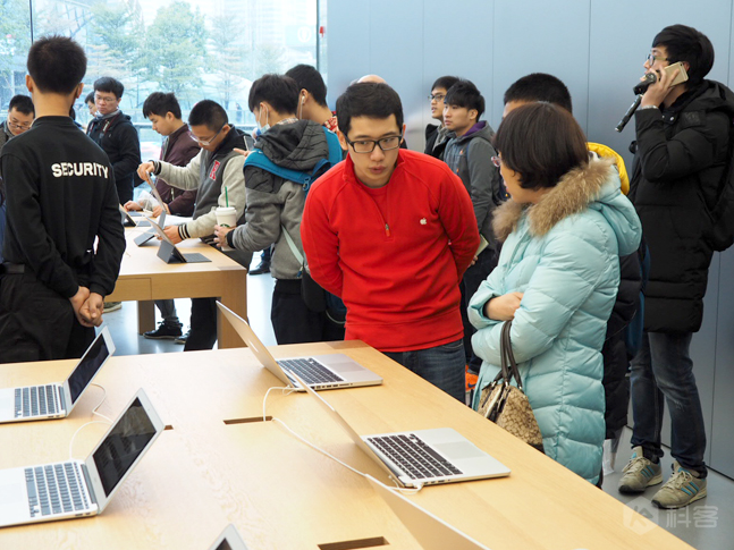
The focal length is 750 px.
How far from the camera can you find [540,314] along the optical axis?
65.0 inches

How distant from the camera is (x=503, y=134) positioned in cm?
176

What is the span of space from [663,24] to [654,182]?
0.87 metres

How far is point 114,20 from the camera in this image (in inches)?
316

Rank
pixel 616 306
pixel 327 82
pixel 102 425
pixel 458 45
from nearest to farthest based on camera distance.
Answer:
pixel 102 425 → pixel 616 306 → pixel 458 45 → pixel 327 82

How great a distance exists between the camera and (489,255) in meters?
4.14

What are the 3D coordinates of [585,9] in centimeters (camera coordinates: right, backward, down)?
(106, -364, -128)

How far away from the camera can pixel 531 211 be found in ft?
5.75

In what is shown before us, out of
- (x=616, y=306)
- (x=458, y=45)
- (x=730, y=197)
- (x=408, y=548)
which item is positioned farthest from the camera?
(x=458, y=45)

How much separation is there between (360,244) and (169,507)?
1.06 metres

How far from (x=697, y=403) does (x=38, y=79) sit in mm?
2518

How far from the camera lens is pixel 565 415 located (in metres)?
1.70

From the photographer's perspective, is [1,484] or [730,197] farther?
[730,197]

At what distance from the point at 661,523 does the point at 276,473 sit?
70.6 inches

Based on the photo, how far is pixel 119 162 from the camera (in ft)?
19.6

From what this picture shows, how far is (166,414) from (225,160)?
2.23 metres

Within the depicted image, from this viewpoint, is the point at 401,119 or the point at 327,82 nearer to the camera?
the point at 401,119

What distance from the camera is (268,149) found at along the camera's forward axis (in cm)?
268

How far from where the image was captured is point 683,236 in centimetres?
272

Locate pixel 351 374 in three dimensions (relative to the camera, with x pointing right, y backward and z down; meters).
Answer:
(-0.04, -1.89, 0.25)

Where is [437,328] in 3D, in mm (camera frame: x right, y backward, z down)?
(204, -2179, 154)

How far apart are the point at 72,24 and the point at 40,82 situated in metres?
6.25

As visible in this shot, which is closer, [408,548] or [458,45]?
[408,548]
